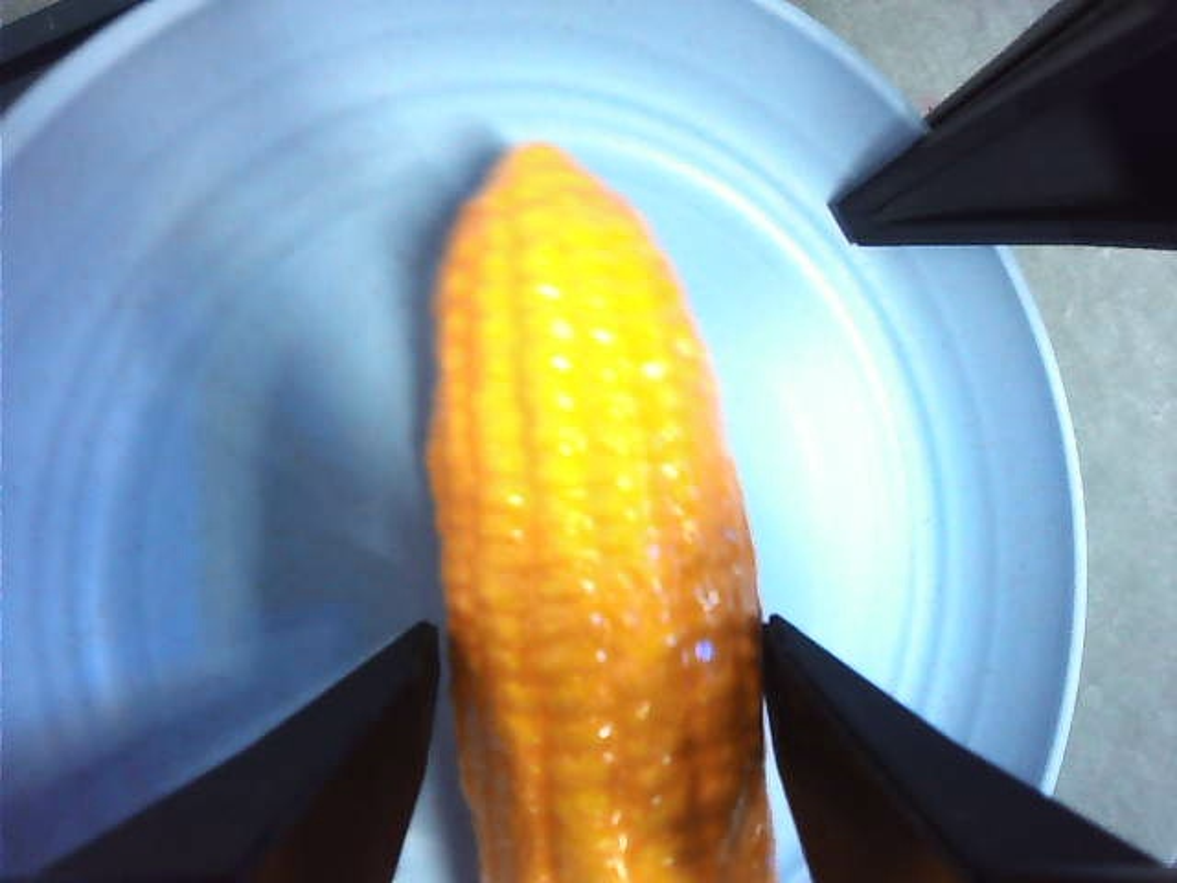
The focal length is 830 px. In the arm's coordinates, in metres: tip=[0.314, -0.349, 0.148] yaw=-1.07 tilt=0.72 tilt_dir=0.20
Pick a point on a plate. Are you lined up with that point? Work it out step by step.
Plate: pixel (239, 175)
Going straight down, the gripper lands at: (609, 643)
Gap right in the image ≈ -0.058 m
Gap up in the image ≈ 0.068 m
Image right, in the arm's axes = (cos(yaw), sin(yaw)) = (cos(-1.07), sin(-1.07)) = (0.480, -0.877)
Image up, in the arm's axes = (-sin(yaw), cos(yaw)) = (0.877, 0.480)
Move = gap right * image right + gap up * image up = -0.058 * (0.480, -0.877) + 0.068 * (0.877, 0.480) = (0.032, 0.084) m
Target = tip + move = (0.314, -0.349) + (0.032, 0.084) = (0.346, -0.265) m
Length of the move = sqrt(0.032^2 + 0.084^2) = 0.090 m
Lined up (within 0.02 m)? 0.090 >= 0.02, so no
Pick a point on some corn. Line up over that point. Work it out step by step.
Corn: pixel (598, 565)
Going straight down, the gripper lands at: (609, 643)
Gap right in the image ≈ -0.006 m
Gap up in the image ≈ 0.007 m
Image right, in the arm's axes = (cos(yaw), sin(yaw)) = (cos(-1.07), sin(-1.07)) = (0.480, -0.877)
Image up, in the arm's axes = (-sin(yaw), cos(yaw)) = (0.877, 0.480)
Move = gap right * image right + gap up * image up = -0.006 * (0.480, -0.877) + 0.007 * (0.877, 0.480) = (0.003, 0.009) m
Target = tip + move = (0.314, -0.349) + (0.003, 0.009) = (0.317, -0.340) m
Length of the move = sqrt(0.003^2 + 0.009^2) = 0.009 m
Lined up already (within 0.02 m)? 0.009 < 0.02, so yes
